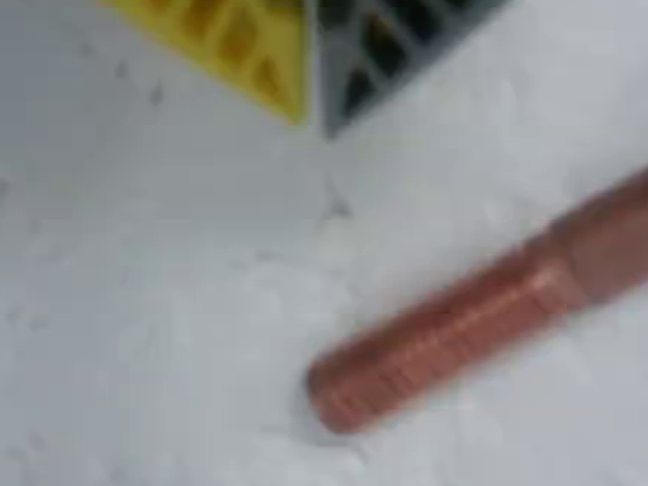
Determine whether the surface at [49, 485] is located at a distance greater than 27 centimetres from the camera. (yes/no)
no
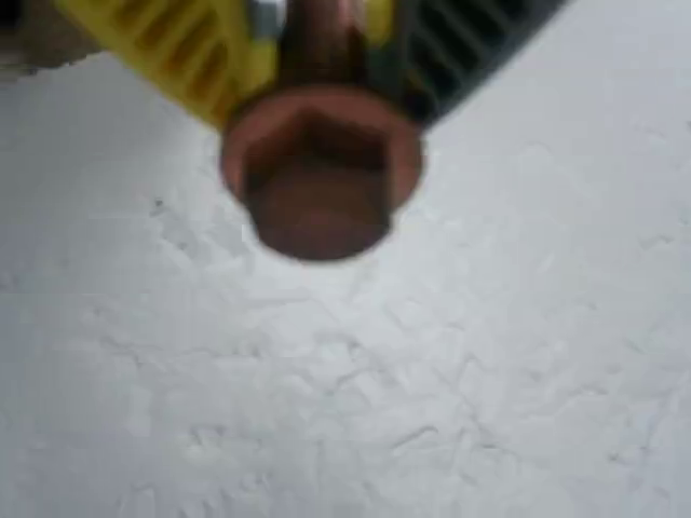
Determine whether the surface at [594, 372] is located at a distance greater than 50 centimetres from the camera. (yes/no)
no
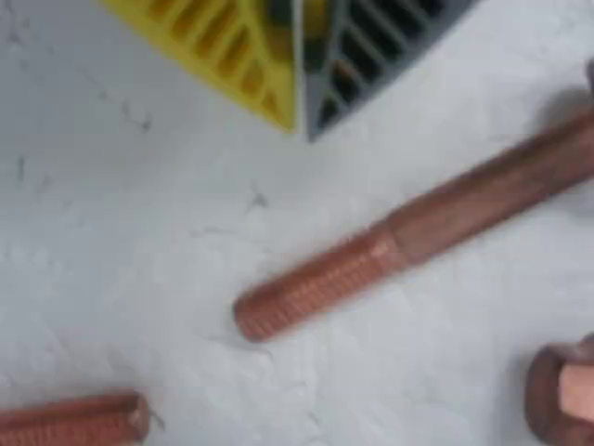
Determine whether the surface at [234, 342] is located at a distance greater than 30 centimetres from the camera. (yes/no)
no
